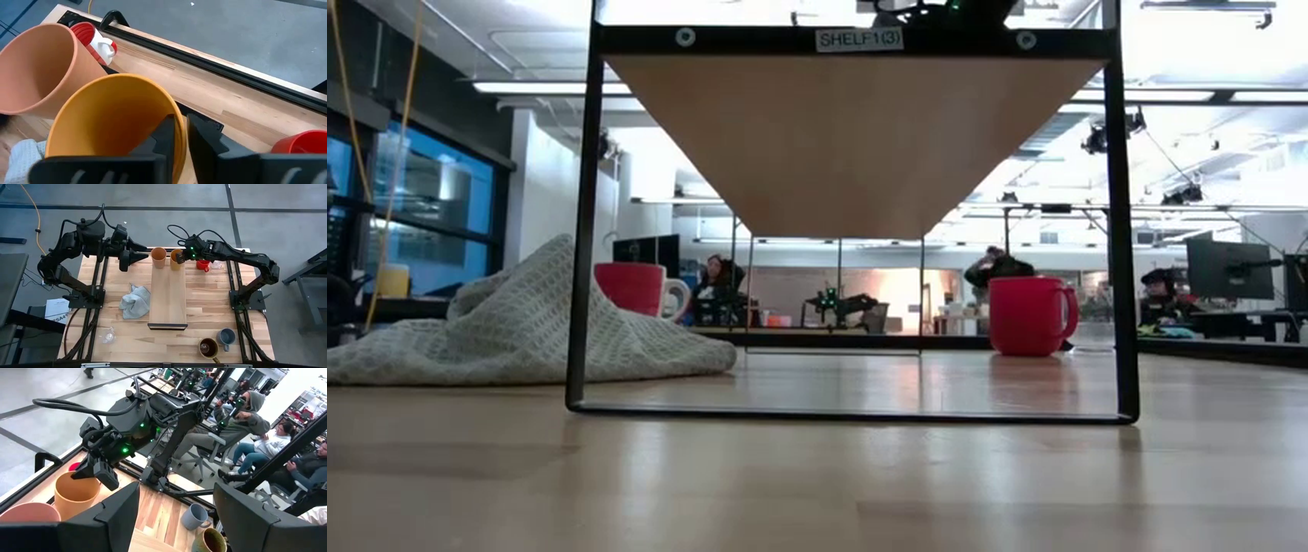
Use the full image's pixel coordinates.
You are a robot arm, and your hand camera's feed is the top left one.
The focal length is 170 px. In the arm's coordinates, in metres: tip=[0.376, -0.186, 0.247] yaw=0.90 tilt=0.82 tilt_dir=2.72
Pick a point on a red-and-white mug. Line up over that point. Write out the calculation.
Red-and-white mug: at (92, 37)
Going straight down, the gripper lands at: (183, 120)
Offset right in the image ≈ -0.243 m
Offset up in the image ≈ 0.264 m
Image right, in the arm's axes = (cos(yaw), sin(yaw)) = (cos(0.90), sin(0.90)) = (0.622, 0.783)
Image up, in the arm's axes = (-sin(yaw), cos(yaw)) = (-0.783, 0.622)
Move = offset right × image right + offset up × image up = -0.243 × (0.622, 0.783) + 0.264 × (-0.783, 0.622) = (-0.358, -0.026) m
Goal = tip + move = (0.376, -0.186) + (-0.358, -0.026) = (0.018, -0.212) m
Length of the move = √((-0.358)² + (-0.026)²) = 0.359 m
Lined up before the move (within 0.02 m)? 0.359 ≥ 0.02, so no
